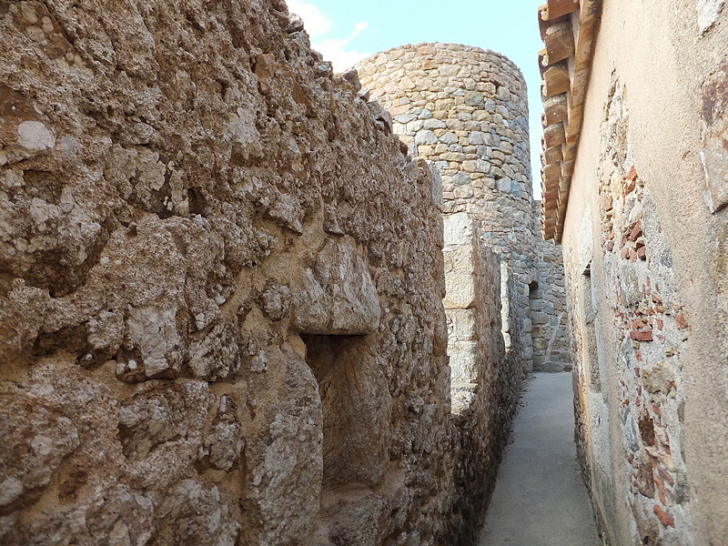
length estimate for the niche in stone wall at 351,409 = 0.5 m
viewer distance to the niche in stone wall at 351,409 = 2.2 m
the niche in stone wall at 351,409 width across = 0.2 m
